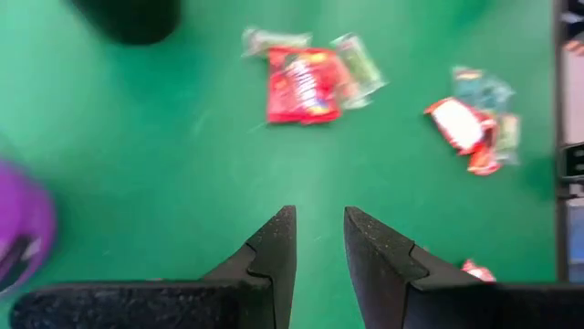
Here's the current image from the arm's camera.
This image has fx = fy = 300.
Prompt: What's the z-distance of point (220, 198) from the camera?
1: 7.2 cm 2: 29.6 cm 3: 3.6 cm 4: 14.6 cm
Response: 2

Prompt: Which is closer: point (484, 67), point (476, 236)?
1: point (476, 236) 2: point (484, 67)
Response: 1

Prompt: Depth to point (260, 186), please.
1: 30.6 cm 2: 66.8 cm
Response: 1

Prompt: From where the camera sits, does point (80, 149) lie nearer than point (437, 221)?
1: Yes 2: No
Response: 1

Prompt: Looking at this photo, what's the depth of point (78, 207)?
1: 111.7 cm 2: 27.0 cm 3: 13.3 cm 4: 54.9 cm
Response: 2

